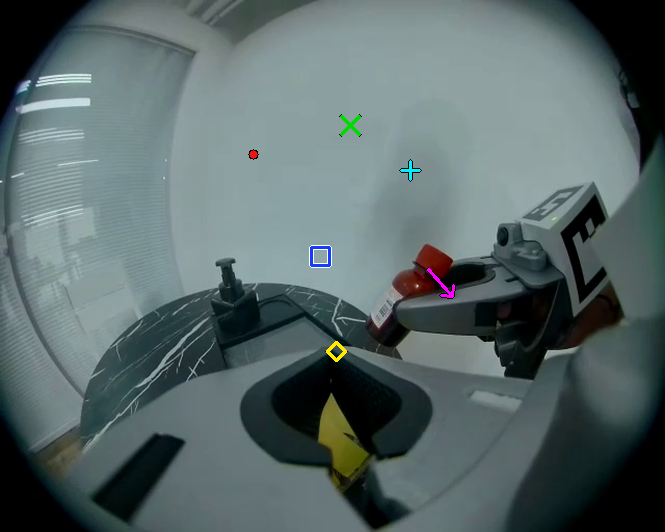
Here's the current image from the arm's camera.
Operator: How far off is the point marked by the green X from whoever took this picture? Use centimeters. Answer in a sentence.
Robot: Measured from the camera, the point marked by the green X is 48.7 cm away.
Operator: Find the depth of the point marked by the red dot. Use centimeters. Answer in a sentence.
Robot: From the lens, the point marked by the red dot is about 66.6 cm away.
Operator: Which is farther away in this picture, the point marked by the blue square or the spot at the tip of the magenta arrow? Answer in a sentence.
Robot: When the point marked by the blue square and the spot at the tip of the magenta arrow are compared by camera distance, the farther is the point marked by the blue square.
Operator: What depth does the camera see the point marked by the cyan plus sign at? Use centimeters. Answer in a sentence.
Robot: In camera coordinates, the point marked by the cyan plus sign has a depth of 46.6 cm.
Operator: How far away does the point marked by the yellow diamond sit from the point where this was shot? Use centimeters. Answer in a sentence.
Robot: From the viewpoint of this photo, the point marked by the yellow diamond is 9.7 cm away.
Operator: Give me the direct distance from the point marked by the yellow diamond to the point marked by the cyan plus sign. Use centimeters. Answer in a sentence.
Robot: The actual distance between the point marked by the yellow diamond and the point marked by the cyan plus sign is close to 60.4 cm.
